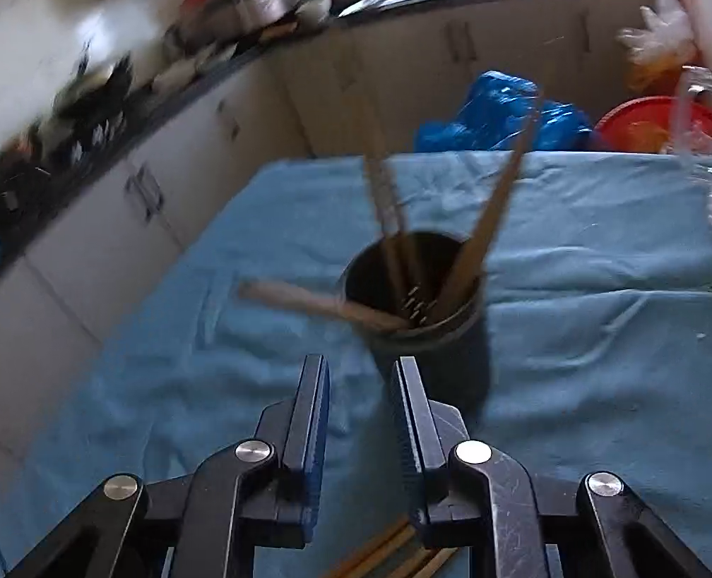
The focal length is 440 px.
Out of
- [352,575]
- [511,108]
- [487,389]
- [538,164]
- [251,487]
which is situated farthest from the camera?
[511,108]

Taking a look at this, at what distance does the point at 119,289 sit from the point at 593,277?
110.3 centimetres

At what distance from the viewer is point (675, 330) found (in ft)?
0.814

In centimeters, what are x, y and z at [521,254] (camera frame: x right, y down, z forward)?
(14.2, -2.8, 35.3)

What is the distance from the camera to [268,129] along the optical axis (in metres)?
1.506

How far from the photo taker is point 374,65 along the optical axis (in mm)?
1334

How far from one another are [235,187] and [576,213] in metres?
1.232

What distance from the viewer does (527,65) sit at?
1.125 metres

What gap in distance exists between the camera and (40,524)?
28.1 centimetres

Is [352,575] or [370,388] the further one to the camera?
[370,388]

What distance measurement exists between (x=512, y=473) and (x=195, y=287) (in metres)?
0.452

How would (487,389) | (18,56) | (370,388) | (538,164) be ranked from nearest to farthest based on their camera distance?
(487,389) → (370,388) → (538,164) → (18,56)

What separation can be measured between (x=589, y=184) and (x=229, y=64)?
1.303 m

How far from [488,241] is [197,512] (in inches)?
7.24

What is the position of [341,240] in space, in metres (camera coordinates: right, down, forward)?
(-0.015, -0.051, 0.450)

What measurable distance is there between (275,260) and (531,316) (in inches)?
10.69

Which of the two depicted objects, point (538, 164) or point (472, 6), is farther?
point (472, 6)

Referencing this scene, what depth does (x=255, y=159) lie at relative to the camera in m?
1.466

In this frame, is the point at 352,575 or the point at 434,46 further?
the point at 434,46

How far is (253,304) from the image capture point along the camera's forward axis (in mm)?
418

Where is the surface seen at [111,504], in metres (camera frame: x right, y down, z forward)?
(-0.044, 0.040, 0.063)

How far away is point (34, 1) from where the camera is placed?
998mm

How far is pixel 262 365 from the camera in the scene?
1.169 ft
